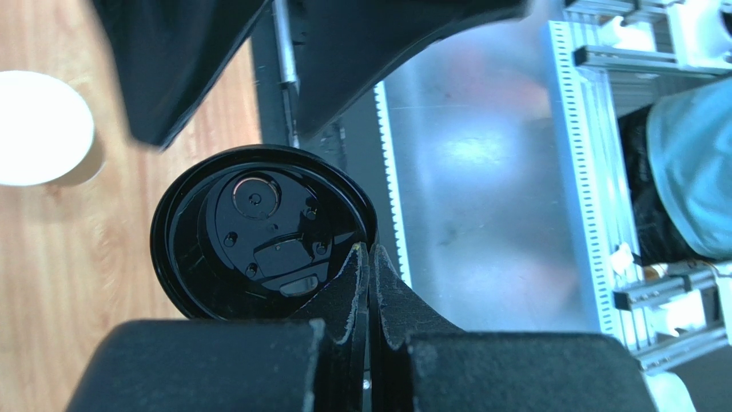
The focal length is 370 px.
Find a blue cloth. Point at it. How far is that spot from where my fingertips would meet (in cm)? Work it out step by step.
Where the fingertips would meet: pixel (369, 257), depth ~ 14.9 cm
Blue cloth: pixel (689, 118), depth ~ 76.3 cm
Ahead = object depth - fingertip depth = 76.3 - 14.9 = 61.4 cm
Right of the fingertips ~ 66.3 cm
Down from the fingertips ~ -20.9 cm
Straight-line distance = sqrt(ahead**2 + right**2 + down**2) = sqrt(61.4**2 + 66.3**2 + (-20.9)**2) = 92.7 cm
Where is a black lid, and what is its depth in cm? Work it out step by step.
Pixel: (263, 216)
Edges: (172, 300), (328, 165)
Span in the image = sqrt((328 - 172)**2 + (300 - 165)**2) = 206 px
Real span ~ 8.3 cm
Depth = focal length * real span / span in the image = 370 * 8.3 / 206 = 14.9 cm
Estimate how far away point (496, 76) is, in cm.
58.3
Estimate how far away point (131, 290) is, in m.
0.377
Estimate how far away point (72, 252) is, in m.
0.363
